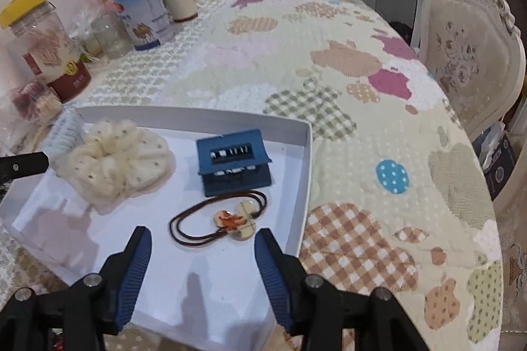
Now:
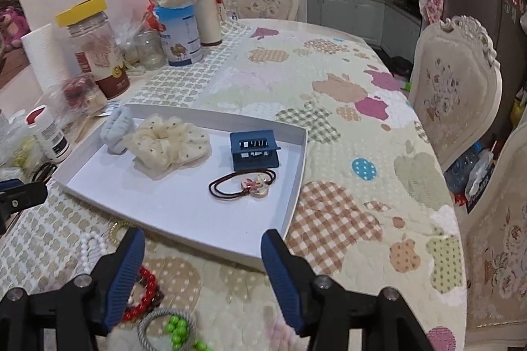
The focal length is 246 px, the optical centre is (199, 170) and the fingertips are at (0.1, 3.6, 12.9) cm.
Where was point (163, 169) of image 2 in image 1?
[111, 198]
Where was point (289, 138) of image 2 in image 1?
[286, 136]
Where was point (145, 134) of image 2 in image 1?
[85, 153]
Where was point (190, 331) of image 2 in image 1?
out of view
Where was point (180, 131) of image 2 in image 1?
[132, 142]
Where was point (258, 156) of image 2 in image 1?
[239, 173]
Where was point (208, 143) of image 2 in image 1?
[168, 155]
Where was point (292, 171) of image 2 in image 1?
[292, 189]
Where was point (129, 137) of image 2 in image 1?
[65, 159]
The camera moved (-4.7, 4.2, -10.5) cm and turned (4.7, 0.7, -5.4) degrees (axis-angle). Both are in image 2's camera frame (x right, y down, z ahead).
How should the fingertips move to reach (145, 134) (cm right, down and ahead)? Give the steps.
Match in image 1: (85, 153)
Lens distortion: too large to triangulate
Depth: about 35.2 cm
Right of the camera: about -7.9 cm
Down from the camera: about -5.2 cm
Offset = (right, down, depth) - fingertips = (-7.9, -5.2, 35.2) - (0.1, 3.6, 12.9) = (-8.0, -8.8, 22.3) cm
Is that point where the fingertips would close? no
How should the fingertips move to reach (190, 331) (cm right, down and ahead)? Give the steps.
Match in image 1: out of view, so can't triangulate
Depth: about 19.3 cm
Right of the camera: about -0.9 cm
Down from the camera: about 15.0 cm
Offset = (right, down, depth) - fingertips = (-0.9, 15.0, 19.3) - (0.1, 3.6, 12.9) = (-1.0, 11.4, 6.4) cm
Is that point where the fingertips would close? no
